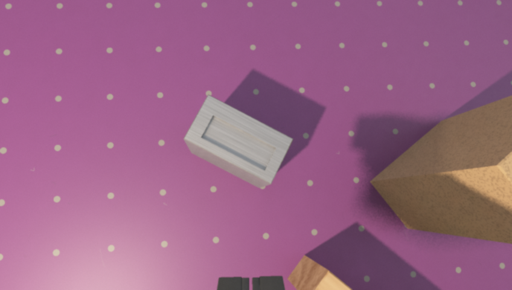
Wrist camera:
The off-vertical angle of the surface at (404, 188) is 0°.
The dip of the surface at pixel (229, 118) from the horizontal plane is 0°.
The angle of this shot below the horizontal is 79°.
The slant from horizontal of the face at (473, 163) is 90°.
